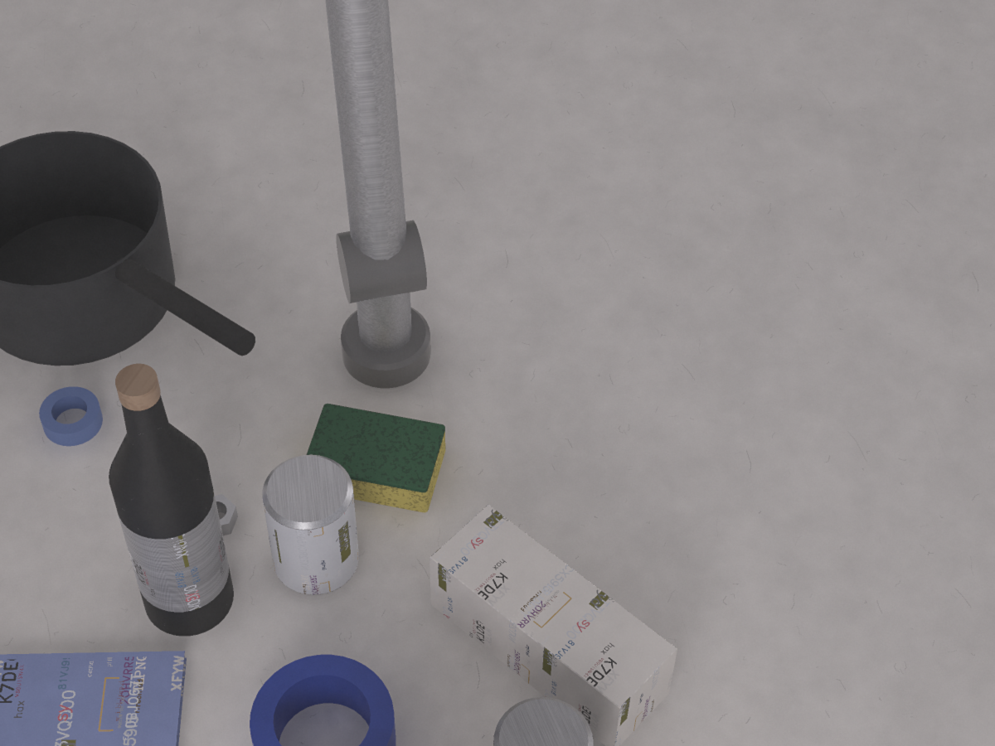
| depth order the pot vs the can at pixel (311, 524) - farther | the pot |
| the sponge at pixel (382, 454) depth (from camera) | 5 ft |
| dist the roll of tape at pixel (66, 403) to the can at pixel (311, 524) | 1 ft |
